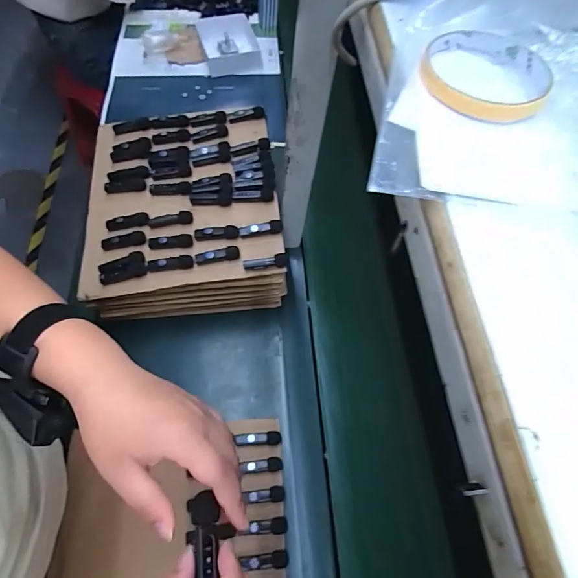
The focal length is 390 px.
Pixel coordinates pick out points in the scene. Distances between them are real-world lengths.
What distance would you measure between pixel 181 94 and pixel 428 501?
37.36 inches

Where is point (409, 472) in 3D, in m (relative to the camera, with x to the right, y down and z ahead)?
(0.166, 0.253, 0.536)

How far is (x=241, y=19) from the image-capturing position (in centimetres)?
97.1

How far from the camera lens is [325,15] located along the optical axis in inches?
14.09

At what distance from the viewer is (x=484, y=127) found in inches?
9.23

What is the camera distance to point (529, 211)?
0.212 metres

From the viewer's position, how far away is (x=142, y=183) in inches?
24.63

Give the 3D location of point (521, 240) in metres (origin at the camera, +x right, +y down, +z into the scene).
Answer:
(0.127, -0.026, 0.212)

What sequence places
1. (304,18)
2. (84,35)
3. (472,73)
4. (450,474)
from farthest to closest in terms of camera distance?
(84,35) → (450,474) → (304,18) → (472,73)

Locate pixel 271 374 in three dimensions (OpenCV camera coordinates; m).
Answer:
(-0.027, 0.134, 0.608)

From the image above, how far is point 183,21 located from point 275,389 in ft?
3.328

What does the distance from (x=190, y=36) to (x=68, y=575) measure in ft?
3.724

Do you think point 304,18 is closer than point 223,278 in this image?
Yes

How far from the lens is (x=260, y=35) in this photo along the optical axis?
0.989 meters

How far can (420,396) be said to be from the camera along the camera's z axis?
558mm

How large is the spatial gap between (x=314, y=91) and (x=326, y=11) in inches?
3.28

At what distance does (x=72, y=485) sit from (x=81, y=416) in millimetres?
511

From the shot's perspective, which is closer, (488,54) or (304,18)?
(488,54)

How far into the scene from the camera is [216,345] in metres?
0.633

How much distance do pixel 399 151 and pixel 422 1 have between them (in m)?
0.152

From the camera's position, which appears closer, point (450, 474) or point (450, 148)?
point (450, 148)

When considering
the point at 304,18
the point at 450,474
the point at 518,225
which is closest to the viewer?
the point at 518,225

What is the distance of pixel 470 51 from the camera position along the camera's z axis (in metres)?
0.270
